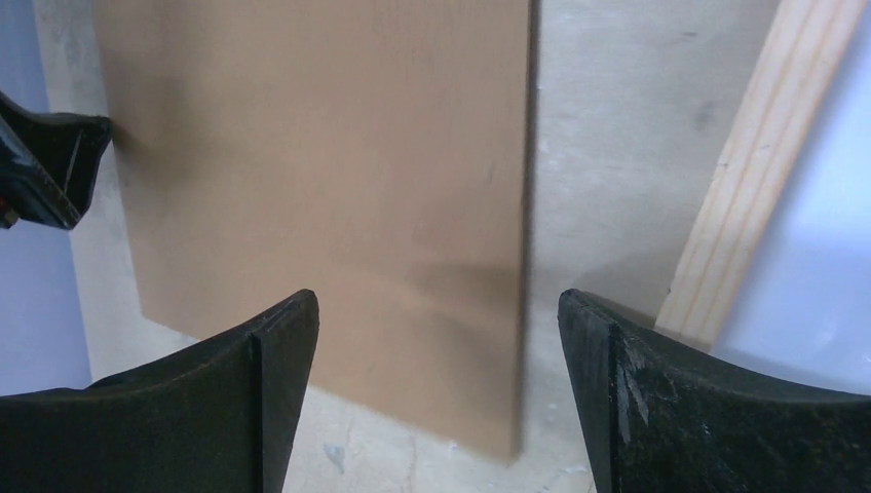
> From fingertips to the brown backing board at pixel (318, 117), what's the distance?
10.0 centimeters from the fingertips.
